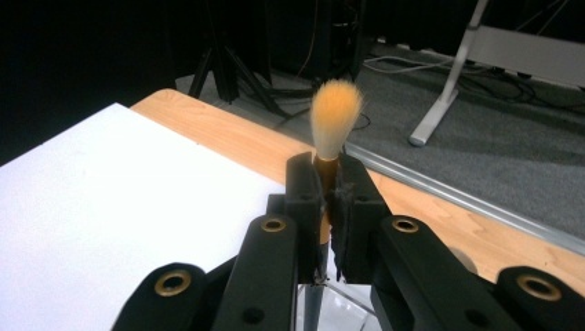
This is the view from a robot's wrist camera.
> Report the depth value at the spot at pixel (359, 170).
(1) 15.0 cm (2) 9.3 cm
2
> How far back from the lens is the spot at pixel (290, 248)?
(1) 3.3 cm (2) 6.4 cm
2
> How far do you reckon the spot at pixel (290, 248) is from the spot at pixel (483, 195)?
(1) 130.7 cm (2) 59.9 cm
1
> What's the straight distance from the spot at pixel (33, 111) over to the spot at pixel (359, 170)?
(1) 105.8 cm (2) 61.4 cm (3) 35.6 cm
1
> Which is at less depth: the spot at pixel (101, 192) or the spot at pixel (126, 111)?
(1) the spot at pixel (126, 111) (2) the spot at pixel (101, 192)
2
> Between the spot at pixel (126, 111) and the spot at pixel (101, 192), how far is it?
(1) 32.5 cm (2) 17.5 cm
2
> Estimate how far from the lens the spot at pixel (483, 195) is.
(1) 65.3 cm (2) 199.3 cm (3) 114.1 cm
3
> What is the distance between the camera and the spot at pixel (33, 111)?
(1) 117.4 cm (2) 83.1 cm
2
